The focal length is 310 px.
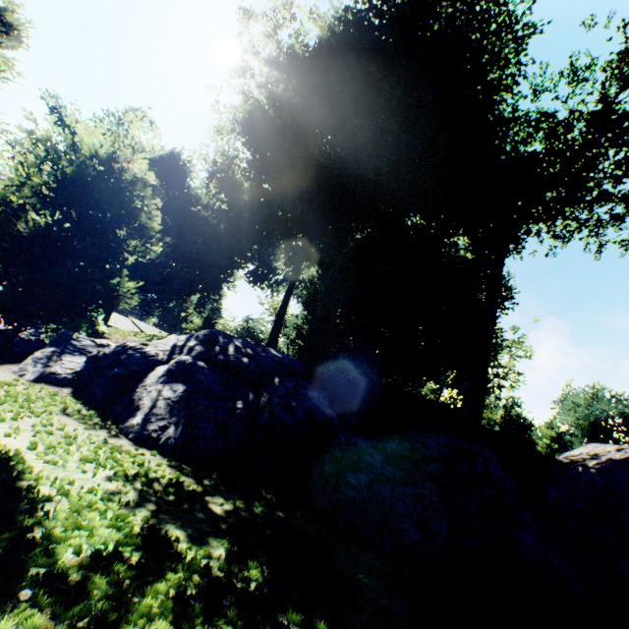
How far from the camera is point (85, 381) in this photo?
837 cm

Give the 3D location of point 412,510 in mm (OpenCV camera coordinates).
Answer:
(1805, 3619, 5805)

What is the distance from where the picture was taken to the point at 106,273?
489 cm

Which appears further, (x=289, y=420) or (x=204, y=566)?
(x=289, y=420)

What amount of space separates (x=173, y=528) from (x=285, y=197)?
2538 cm

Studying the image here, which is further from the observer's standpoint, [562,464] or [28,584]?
[562,464]

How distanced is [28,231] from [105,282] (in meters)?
1.31

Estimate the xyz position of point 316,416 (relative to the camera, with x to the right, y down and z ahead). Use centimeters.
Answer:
(5, 226, 698)

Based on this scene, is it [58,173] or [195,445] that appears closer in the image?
[58,173]

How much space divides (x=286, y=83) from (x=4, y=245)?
22.2m

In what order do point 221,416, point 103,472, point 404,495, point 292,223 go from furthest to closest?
point 292,223 → point 221,416 → point 404,495 → point 103,472

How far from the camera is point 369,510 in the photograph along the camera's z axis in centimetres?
555

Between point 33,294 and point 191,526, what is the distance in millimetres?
4059

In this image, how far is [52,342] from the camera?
930 centimetres

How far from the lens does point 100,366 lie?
843 centimetres

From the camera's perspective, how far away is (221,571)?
306 cm

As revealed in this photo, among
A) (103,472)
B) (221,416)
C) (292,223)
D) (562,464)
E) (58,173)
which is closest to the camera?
(103,472)

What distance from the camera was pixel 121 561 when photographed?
2.72 m

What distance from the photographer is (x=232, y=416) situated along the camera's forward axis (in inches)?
279

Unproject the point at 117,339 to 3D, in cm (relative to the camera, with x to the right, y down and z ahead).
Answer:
(-694, 88, 1108)

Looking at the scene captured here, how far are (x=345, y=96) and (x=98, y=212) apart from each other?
1975cm

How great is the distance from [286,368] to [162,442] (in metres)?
4.18

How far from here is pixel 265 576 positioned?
325 cm
